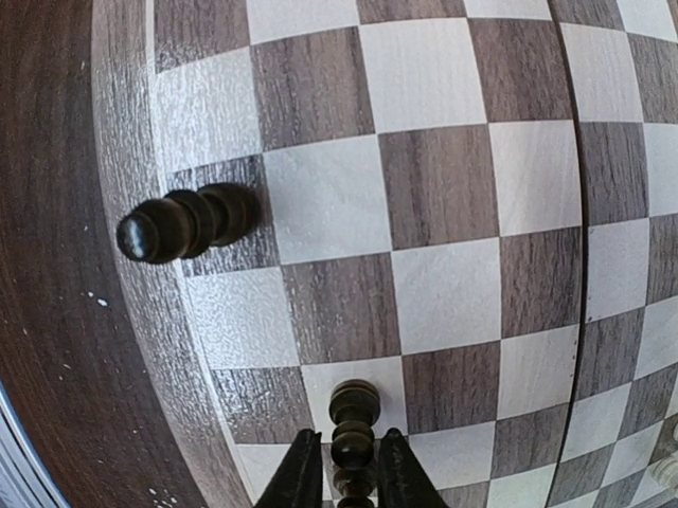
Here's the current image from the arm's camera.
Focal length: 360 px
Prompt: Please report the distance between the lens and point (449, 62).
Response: The depth is 83 millimetres.

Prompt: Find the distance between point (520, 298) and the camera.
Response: Close to 94 millimetres.

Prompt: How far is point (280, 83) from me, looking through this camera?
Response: Roughly 86 millimetres from the viewpoint.

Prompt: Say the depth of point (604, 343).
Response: Somewhere near 96 millimetres.

